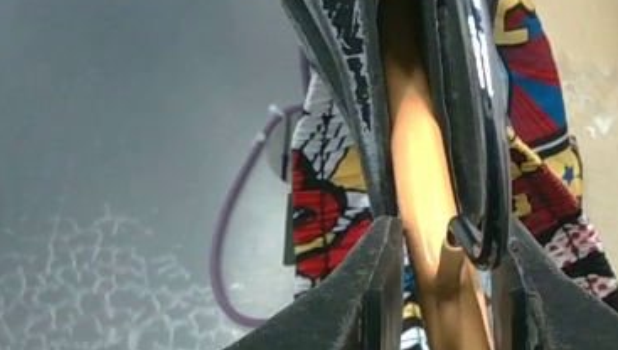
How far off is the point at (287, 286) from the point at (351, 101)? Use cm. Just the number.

46.3

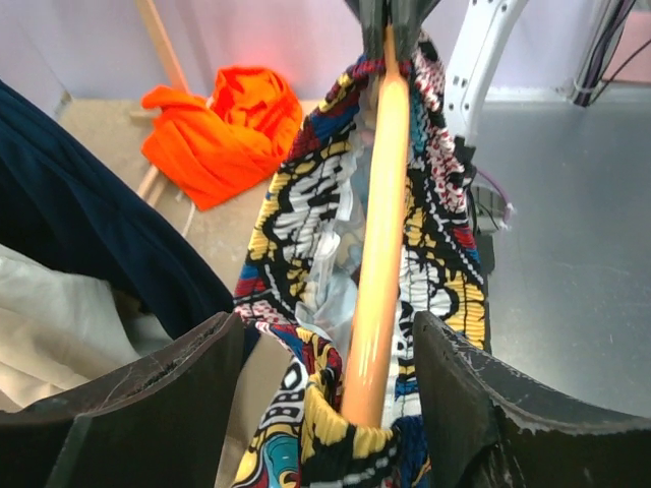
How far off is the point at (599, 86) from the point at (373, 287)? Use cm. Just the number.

80.7

